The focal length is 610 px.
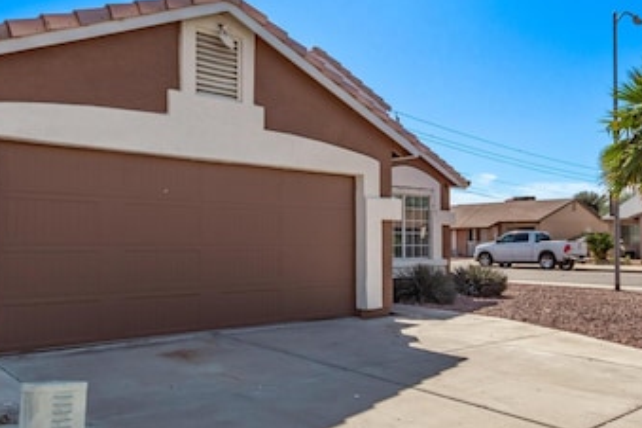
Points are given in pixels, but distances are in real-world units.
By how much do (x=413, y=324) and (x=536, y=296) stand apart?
19.7 feet

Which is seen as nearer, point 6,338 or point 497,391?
point 497,391

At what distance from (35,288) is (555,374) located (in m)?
6.33

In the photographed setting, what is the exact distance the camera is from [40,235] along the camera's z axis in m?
7.80

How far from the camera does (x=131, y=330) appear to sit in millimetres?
8463

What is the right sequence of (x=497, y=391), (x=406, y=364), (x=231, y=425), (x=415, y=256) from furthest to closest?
(x=415, y=256), (x=406, y=364), (x=497, y=391), (x=231, y=425)

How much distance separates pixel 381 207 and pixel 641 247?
32765 millimetres

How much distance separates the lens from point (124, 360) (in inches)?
286

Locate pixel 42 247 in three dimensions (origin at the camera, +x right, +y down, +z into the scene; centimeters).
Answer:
(-340, 42, 781)

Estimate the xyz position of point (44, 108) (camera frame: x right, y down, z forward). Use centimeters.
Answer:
(-332, -126, 774)

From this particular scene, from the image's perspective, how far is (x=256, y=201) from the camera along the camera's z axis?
973 cm

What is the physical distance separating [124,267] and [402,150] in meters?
5.69

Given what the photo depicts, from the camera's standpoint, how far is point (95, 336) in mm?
8174

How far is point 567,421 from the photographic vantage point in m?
5.10

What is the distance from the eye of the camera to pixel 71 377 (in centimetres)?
642

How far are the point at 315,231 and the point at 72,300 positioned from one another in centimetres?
403

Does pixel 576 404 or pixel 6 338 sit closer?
pixel 576 404

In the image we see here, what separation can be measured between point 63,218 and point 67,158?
77cm

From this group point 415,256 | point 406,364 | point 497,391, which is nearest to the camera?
point 497,391

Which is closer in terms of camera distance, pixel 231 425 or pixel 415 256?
pixel 231 425

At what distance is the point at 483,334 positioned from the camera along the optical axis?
372 inches

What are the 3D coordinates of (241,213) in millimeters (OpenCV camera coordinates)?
(-1204, -2, 9562)

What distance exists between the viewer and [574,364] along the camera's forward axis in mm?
7343
